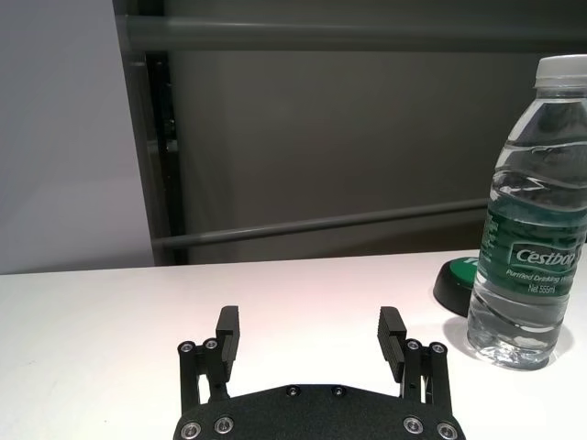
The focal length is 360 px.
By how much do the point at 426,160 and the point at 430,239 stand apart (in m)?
0.238

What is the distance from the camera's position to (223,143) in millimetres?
806

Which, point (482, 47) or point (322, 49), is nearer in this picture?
point (322, 49)

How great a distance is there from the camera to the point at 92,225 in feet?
1.460

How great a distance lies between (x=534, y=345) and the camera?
270mm

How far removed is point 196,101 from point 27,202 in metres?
0.432

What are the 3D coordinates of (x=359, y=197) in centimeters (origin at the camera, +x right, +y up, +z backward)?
(18.0, 5.7, -93.7)

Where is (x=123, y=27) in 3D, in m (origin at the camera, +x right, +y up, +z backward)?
(-0.210, 0.240, -0.447)

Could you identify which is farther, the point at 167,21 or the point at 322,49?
the point at 322,49

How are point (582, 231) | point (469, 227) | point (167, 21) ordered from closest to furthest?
point (582, 231), point (167, 21), point (469, 227)

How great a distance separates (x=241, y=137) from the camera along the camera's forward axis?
812mm

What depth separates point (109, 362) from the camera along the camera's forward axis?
291 mm

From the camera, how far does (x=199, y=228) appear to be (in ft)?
2.810

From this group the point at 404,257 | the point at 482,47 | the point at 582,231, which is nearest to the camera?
the point at 582,231

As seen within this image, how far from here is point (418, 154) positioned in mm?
938

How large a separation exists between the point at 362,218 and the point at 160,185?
42.0cm

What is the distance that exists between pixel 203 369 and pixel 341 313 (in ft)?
0.758

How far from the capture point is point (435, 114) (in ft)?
2.991

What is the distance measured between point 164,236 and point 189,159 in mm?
207

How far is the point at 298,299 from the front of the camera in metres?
0.380

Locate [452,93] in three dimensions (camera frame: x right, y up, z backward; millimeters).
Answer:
(410, 321, -905)

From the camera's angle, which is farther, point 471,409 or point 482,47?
point 482,47

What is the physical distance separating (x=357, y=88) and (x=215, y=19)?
40.3 cm
